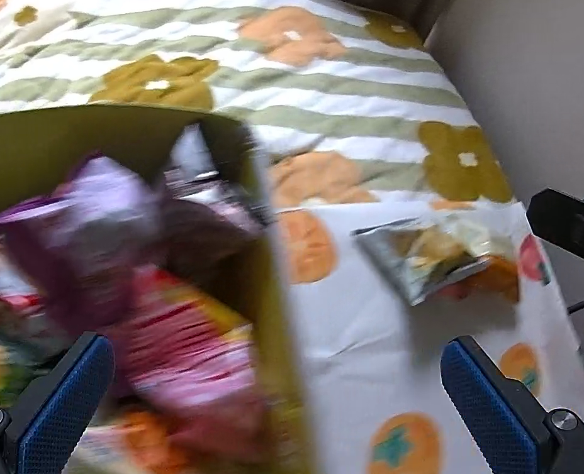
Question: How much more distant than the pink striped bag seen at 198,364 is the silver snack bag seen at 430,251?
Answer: approx. 176 mm

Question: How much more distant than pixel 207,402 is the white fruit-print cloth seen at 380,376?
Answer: approx. 172 mm

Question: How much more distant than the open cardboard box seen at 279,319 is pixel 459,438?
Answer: approx. 86 mm

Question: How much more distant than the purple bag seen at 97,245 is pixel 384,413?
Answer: approx. 150 mm

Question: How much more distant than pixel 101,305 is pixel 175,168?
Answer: approx. 82 mm

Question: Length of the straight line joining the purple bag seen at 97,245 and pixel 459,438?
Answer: approx. 382 mm

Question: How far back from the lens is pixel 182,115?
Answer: approx. 299 mm

